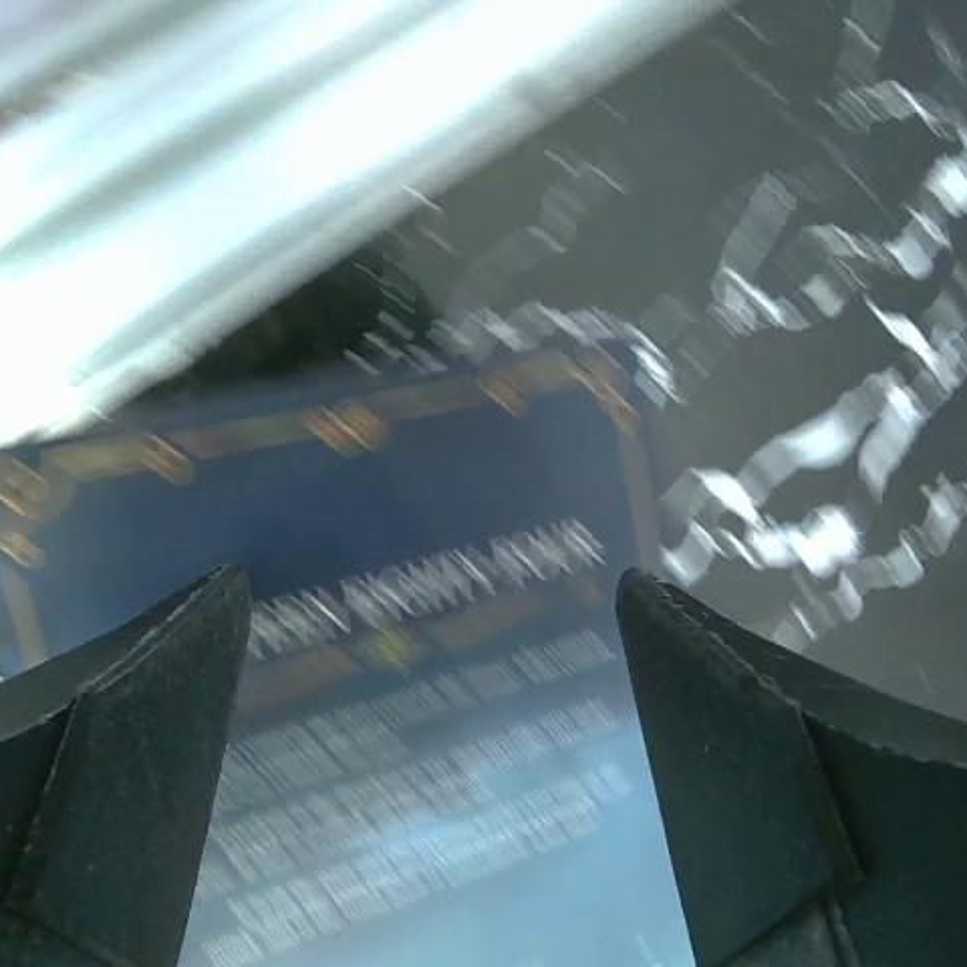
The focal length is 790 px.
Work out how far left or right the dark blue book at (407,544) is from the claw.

0.7 centimetres left

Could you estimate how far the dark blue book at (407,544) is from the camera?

approximately 16.5 centimetres

